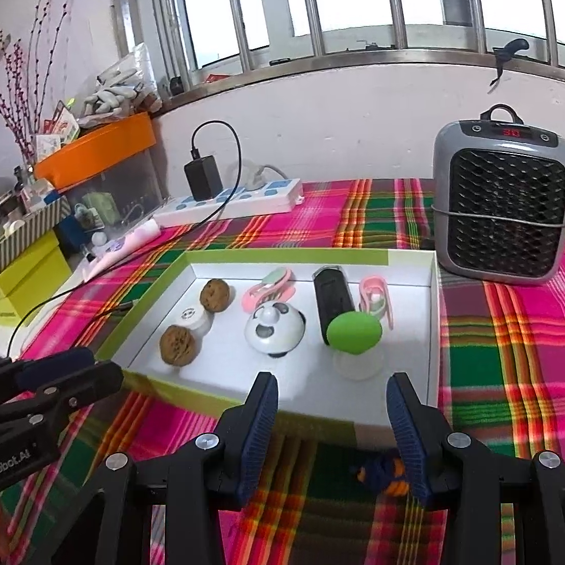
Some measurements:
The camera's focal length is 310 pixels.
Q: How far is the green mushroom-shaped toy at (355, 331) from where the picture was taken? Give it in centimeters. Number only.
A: 18.6
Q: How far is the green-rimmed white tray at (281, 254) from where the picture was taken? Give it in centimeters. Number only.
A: 26.6
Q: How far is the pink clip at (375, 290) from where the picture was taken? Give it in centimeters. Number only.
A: 23.5
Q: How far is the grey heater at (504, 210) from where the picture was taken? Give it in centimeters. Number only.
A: 19.8
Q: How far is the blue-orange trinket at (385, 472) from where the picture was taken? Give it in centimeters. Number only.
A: 13.1
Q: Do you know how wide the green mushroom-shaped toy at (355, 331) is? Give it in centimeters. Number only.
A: 2.6
